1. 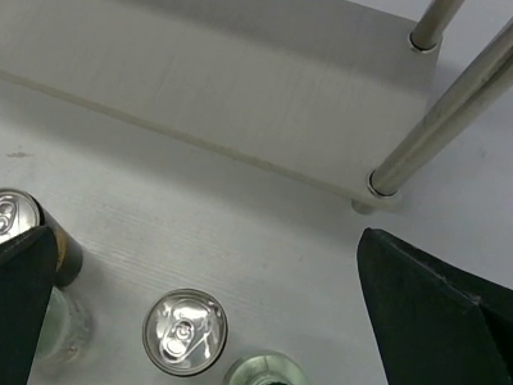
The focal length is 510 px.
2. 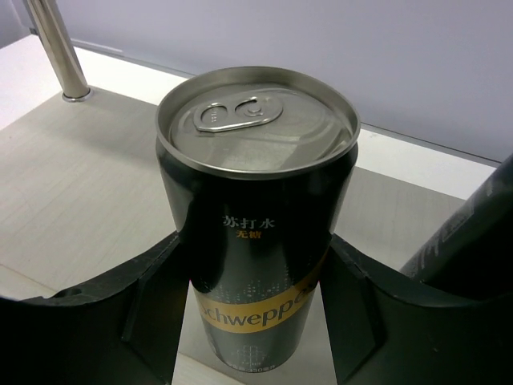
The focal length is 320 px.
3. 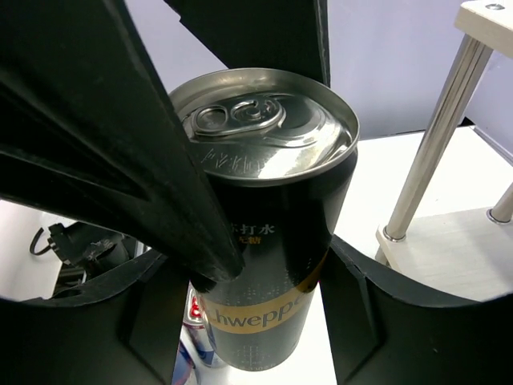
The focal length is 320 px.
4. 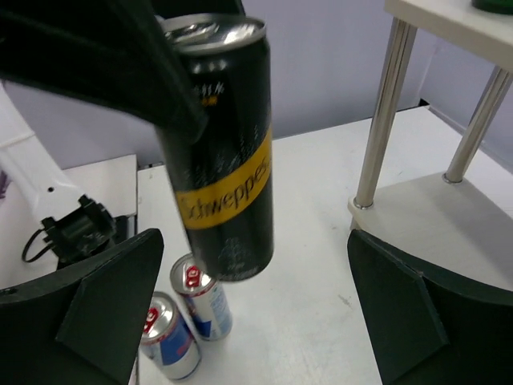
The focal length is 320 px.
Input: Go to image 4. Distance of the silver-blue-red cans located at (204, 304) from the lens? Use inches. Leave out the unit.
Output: 13.4
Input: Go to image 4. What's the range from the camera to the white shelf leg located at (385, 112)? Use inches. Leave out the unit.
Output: 14.2
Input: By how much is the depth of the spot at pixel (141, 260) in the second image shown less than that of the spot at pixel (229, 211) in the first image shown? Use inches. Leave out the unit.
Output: 16.0
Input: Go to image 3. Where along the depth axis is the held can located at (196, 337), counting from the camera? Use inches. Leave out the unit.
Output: 12.1
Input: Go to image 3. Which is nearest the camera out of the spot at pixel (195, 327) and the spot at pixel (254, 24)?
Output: spot at pixel (254, 24)
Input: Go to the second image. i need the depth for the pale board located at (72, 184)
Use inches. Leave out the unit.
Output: 9.9
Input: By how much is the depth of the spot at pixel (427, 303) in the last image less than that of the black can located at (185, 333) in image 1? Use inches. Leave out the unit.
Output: 10.0
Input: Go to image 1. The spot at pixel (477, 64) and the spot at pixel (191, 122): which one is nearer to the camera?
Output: spot at pixel (477, 64)
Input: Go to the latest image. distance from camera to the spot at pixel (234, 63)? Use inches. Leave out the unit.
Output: 4.6
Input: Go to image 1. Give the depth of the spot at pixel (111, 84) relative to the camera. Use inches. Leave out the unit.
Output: 18.5
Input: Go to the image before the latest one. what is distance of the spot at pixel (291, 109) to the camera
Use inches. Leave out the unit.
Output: 3.5
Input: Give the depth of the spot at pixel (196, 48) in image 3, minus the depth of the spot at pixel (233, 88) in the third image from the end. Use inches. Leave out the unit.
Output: 17.8
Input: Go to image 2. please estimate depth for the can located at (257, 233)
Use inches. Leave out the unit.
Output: 3.2
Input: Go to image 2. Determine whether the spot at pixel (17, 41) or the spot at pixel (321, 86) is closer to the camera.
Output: spot at pixel (321, 86)
